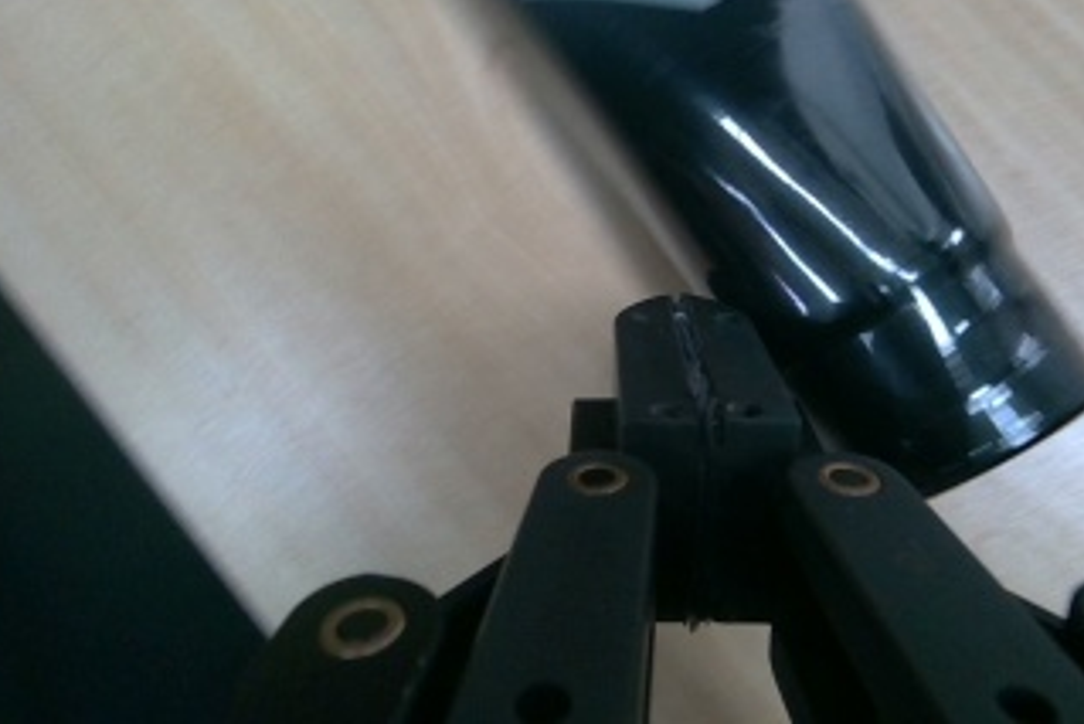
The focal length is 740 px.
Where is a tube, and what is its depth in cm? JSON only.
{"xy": [701, 22], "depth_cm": 10.5}
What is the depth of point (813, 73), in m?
0.101
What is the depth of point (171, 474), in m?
0.136
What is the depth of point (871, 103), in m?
0.091
